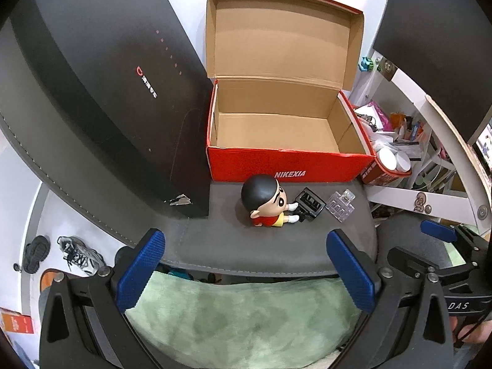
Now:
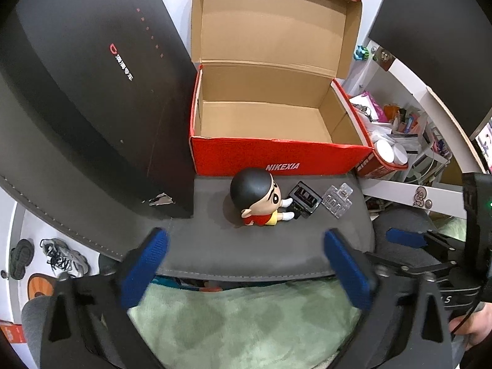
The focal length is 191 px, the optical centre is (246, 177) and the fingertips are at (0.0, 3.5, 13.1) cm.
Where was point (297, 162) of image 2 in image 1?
[303, 169]
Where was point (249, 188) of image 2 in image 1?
[257, 191]
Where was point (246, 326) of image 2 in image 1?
[249, 316]
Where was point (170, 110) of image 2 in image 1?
[188, 123]
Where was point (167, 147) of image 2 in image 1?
[187, 155]
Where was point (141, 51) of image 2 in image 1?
[162, 71]
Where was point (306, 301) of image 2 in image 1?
[307, 297]
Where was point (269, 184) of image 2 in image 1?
[275, 189]
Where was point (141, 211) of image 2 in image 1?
[162, 210]
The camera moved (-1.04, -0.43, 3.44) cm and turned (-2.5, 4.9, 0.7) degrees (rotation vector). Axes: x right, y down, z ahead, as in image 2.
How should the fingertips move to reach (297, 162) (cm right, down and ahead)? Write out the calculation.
Same point in image 1: (303, 169)
Lens distortion: small
Corrected for the turn = (303, 169) rotated by (2.5, -4.9, -0.7) degrees = (286, 160)
Shift in x = 286 - 297 = -11 px
Pixels from centre = 286 - 246 = 40 px
Depth = (focal length * move right - pixels from centre * move ahead) / shift = (191 * (-1.04) - 40 * 3.44) / (-11) = (-198.64 - 137.6) / (-11) = -336.24 / (-11) = 30.6 cm
Right of the camera: about 8.4 cm
Down from the camera: about -2.5 cm
From the fingertips = (right, down, depth) - fingertips = (8.4, -2.5, 30.6) - (0.0, 3.5, 13.1) = (8.4, -6.0, 17.5) cm
Would closing now pinch that exact spot? no
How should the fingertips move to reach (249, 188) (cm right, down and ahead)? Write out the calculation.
Same point in image 1: (257, 191)
Lens distortion: small
Corrected for the turn = (257, 191) rotated by (2.5, -4.9, -0.7) degrees = (241, 183)
Shift in x = 241 - 249 = -8 px, too small to triangulate
Estimated depth: about 23.2 cm
Right of the camera = (x - centre x) * depth / focal length = (249 - 246) * 23.2 / 191 = 0.4 cm
Down from the camera = (y - centre y) * depth / focal length = (188 - 177) * 23.2 / 191 = 1.3 cm
From the fingertips = (right, down, depth) - fingertips = (0.4, 1.3, 23.2) - (0.0, 3.5, 13.1) = (0.4, -2.2, 10.1) cm
Would closing now pinch that exact spot? no
